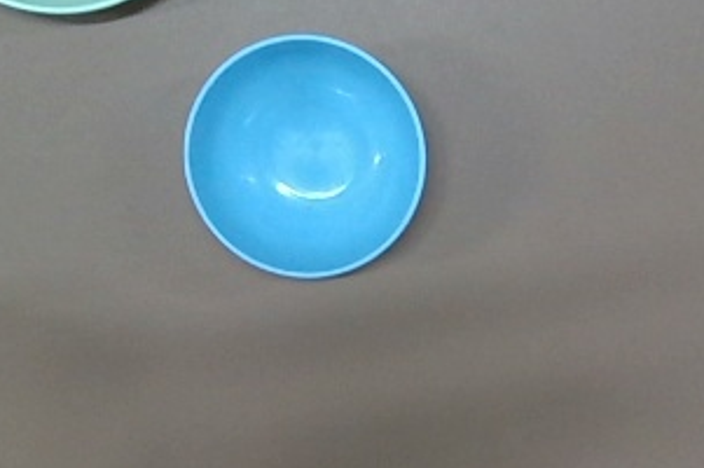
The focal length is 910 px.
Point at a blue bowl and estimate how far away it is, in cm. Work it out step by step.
Location: (305, 153)
Opposite edges: (305, 36), (305, 277)
Span in the image = 277 - 36 = 241 px
Physical span ~ 13.7 cm
Depth = focal length * physical span / span in the image = 910 * 13.7 / 241 = 51.7 cm
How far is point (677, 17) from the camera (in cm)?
54.1
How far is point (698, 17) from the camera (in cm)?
54.1
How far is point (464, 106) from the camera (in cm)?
55.2
